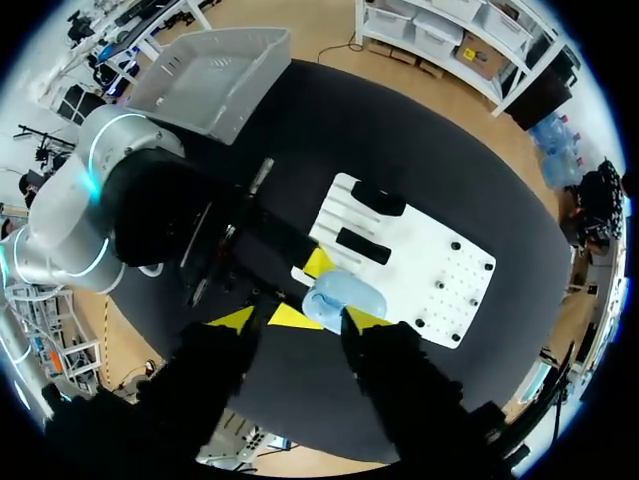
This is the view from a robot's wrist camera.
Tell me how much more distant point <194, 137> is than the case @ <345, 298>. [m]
0.207 m
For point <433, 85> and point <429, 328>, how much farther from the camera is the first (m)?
0.728 m
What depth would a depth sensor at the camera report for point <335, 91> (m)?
0.294 m
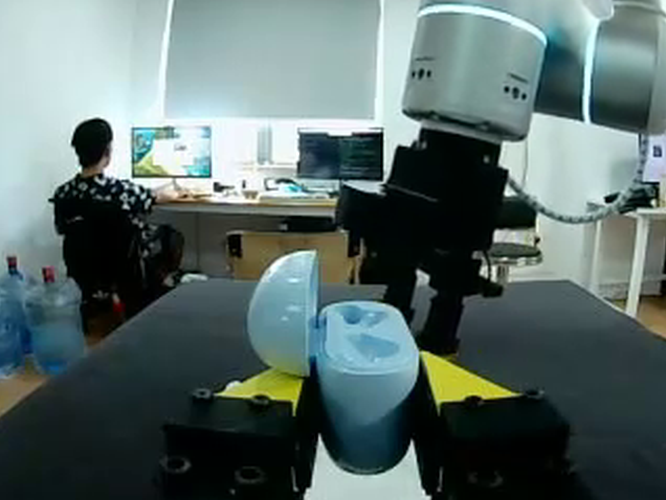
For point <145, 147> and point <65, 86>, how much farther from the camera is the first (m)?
0.464 m
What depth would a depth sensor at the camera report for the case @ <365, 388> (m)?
0.101 m
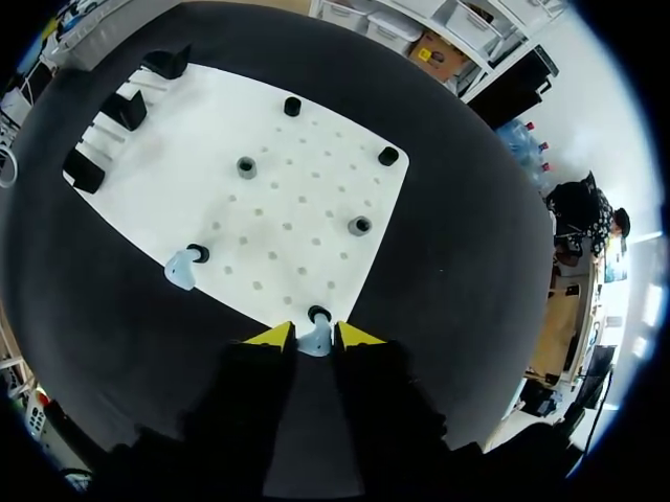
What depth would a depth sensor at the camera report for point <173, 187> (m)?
0.121 m
